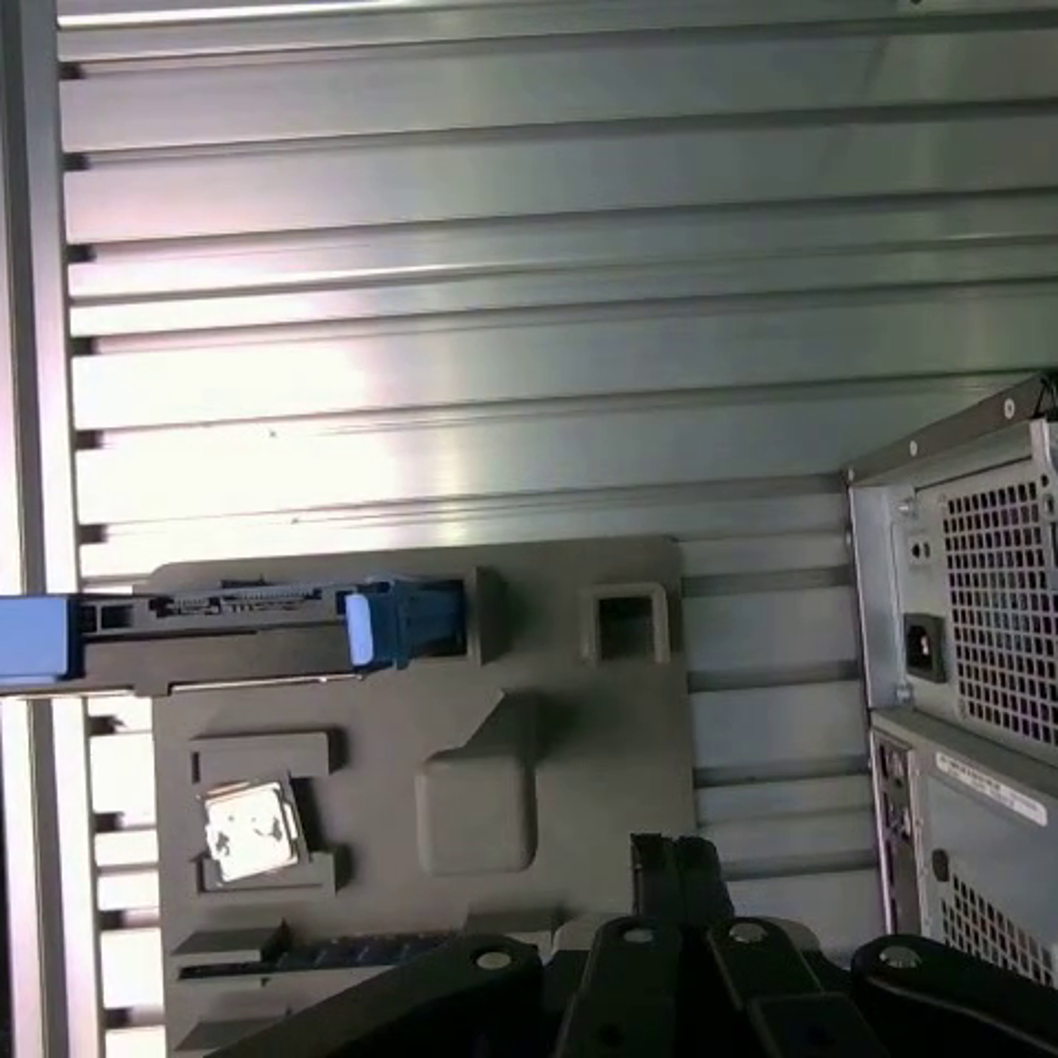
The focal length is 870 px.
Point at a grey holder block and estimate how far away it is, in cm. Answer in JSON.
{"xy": [477, 792], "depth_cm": 21.7}
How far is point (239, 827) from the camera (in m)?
0.338
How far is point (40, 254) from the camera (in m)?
0.365
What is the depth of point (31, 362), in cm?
36.5
